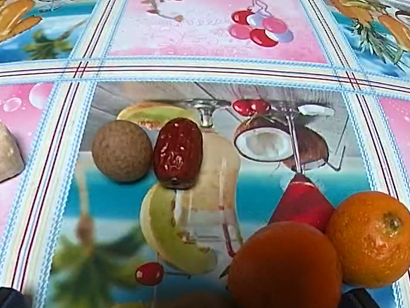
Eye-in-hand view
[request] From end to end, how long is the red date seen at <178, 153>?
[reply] I'd guess 2.7 cm.
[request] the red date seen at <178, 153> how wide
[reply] I'd say 1.8 cm.
